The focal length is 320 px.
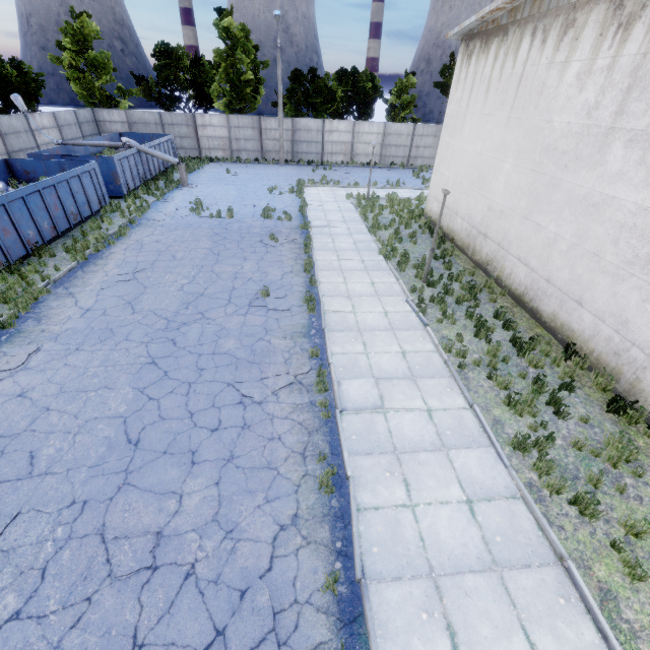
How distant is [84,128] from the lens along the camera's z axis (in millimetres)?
27016

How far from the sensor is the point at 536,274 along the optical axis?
409 inches

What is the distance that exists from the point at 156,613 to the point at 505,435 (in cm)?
667

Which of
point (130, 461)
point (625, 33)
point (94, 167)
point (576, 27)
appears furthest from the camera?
point (94, 167)

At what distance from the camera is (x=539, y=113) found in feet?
33.3

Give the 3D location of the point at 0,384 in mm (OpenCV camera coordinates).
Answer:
(-7301, 1337, 7312)

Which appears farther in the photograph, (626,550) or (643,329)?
(643,329)

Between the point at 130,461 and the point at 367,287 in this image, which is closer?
the point at 130,461

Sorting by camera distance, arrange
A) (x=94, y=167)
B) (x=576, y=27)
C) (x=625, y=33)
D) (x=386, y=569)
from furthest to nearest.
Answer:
(x=94, y=167), (x=576, y=27), (x=625, y=33), (x=386, y=569)

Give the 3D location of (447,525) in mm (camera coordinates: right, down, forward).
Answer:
(1999, 3276, 5309)

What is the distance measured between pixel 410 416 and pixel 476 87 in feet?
46.6

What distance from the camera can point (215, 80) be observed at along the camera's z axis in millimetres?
29734

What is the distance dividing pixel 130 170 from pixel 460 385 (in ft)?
73.6

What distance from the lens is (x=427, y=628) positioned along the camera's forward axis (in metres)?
4.27

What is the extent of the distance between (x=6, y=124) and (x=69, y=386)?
22524 mm

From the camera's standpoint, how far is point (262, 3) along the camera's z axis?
7862 centimetres

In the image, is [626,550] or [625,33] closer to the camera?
[626,550]

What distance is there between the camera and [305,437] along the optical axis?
655 centimetres

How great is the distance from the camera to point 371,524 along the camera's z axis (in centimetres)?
527

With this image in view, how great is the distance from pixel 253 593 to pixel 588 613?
4.61 m

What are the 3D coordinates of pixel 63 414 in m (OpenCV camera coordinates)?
(-5.41, 1.86, 6.72)

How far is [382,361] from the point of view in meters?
8.55

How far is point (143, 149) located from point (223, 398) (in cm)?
2085
